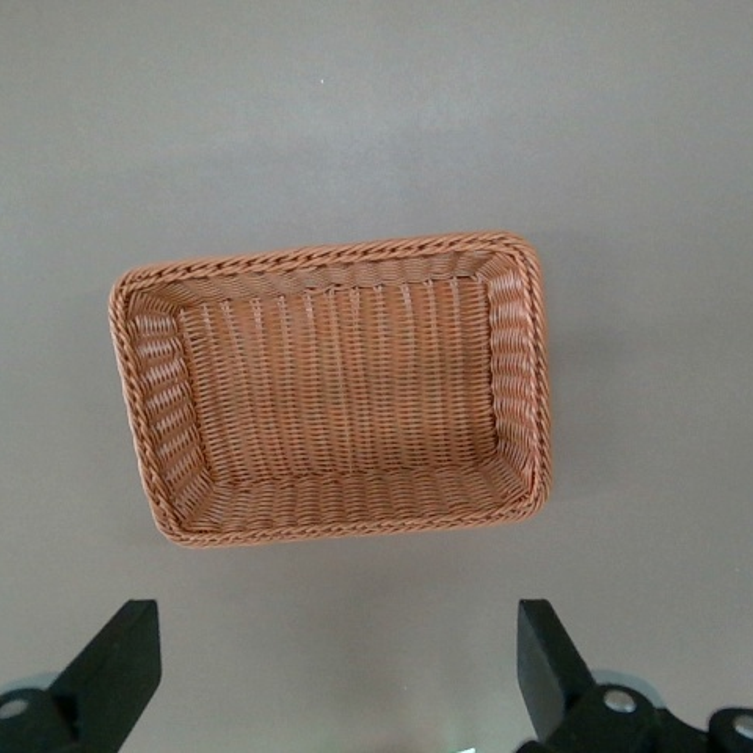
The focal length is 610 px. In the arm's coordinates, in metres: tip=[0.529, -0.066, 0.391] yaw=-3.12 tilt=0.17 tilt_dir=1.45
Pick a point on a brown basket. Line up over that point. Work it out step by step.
Brown basket: at (322, 391)
Where the gripper would land: (377, 340)
Offset right in the picture ≈ -0.050 m
Offset up in the picture ≈ -0.045 m
Picture right, in the arm's axes = (cos(yaw), sin(yaw)) = (cos(-3.12), sin(-3.12)) = (-1.000, -0.022)
Picture up, in the arm's axes = (-sin(yaw), cos(yaw)) = (0.022, -1.000)
Move = offset right * picture right + offset up * picture up = -0.050 * (-1.000, -0.022) + (-0.045) * (0.022, -1.000) = (0.049, 0.046) m
Target = tip + move = (0.529, -0.066) + (0.049, 0.046) = (0.578, -0.020) m
Length of the move = sqrt(0.049^2 + 0.046^2) = 0.067 m
Lined up already (within 0.02 m)? 0.067 >= 0.02, so no
